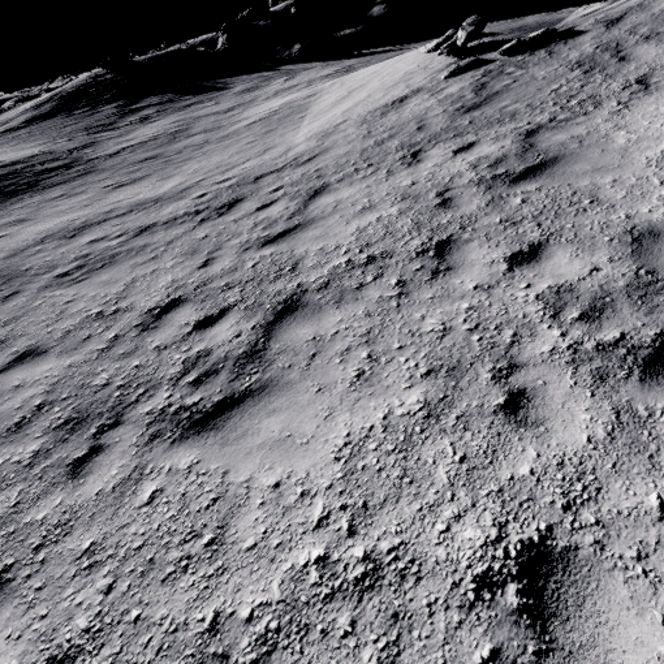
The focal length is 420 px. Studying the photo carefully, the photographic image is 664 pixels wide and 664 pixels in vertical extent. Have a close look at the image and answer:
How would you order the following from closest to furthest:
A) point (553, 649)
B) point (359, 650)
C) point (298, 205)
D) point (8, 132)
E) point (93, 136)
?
point (553, 649)
point (359, 650)
point (298, 205)
point (93, 136)
point (8, 132)

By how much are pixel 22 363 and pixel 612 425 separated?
23.6ft

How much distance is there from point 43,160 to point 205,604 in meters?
21.3

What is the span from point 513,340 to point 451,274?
1.39m

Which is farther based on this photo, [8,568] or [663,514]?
[8,568]

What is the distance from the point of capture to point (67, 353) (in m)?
6.01

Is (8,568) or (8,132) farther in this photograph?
(8,132)

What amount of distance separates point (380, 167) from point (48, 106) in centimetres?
3233

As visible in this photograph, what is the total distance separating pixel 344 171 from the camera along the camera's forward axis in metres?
9.30

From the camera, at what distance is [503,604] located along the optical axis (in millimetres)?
2236

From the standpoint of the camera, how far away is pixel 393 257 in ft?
18.7

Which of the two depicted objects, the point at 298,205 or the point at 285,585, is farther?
the point at 298,205

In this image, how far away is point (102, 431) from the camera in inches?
177

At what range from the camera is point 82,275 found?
327 inches

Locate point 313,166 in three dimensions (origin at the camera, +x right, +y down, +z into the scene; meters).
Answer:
(-0.43, -3.91, 10.13)

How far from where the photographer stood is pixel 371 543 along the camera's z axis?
272 cm

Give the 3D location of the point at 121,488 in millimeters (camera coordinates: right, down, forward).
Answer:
(-1905, 1432, 3748)

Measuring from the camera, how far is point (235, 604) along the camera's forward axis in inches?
104

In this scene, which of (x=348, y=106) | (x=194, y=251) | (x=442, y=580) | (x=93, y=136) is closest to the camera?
(x=442, y=580)

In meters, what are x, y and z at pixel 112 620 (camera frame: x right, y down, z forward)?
(-1.50, 1.98, 2.78)

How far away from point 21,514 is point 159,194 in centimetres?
984

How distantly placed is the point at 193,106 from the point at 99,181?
12349 millimetres

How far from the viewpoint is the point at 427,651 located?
7.08 feet
